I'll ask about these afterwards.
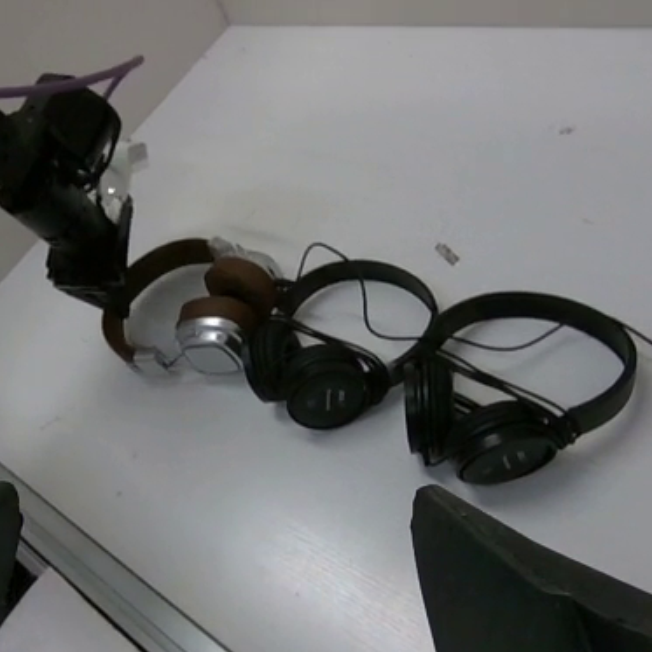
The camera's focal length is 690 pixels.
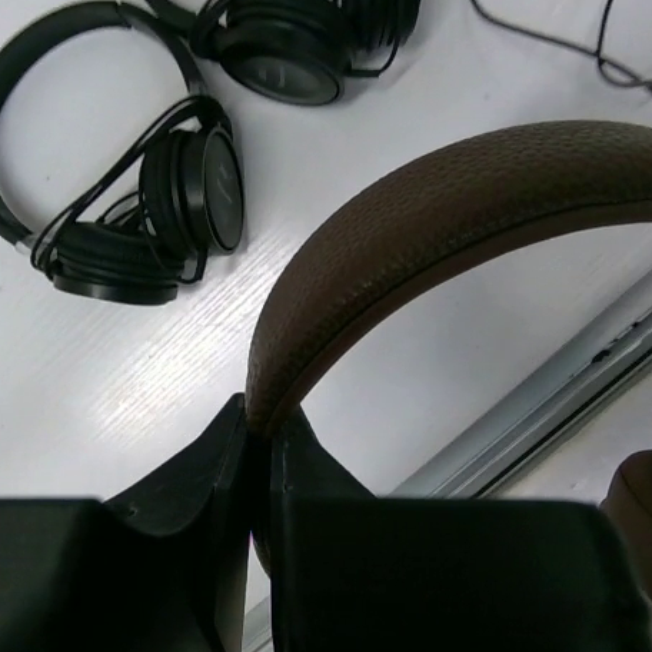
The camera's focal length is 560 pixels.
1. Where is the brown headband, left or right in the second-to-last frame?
Left.
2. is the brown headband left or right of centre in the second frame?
Right.
